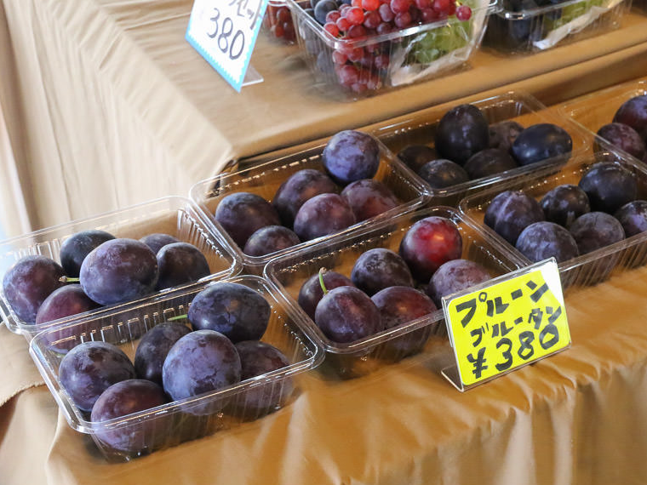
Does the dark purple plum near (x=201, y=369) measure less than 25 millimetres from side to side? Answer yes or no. No.
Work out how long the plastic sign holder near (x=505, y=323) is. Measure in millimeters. 98 millimetres.
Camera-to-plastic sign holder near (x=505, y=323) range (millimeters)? 814 millimetres.
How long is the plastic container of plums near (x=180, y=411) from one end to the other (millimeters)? 176 millimetres.
